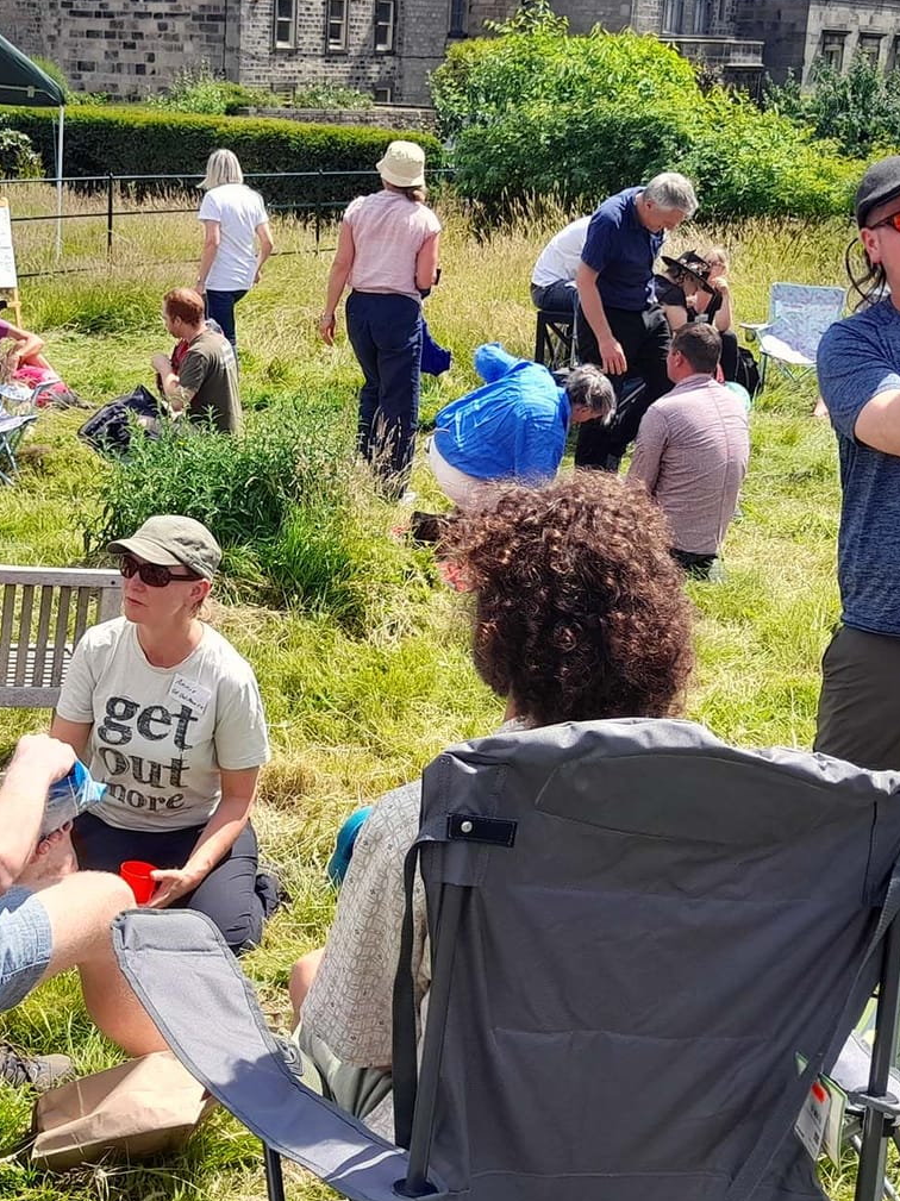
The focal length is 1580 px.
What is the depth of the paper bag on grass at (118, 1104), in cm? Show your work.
Endpoints: (32, 1136), (205, 1093)
Real span ≈ 33.1 cm
Span in pixels = √((205 − 32)² + (1136 − 1093)²) = 178 px
Distance from the camera = focal length × real span / span in pixels = 1580 × 33.1 / 178 = 293.8 cm
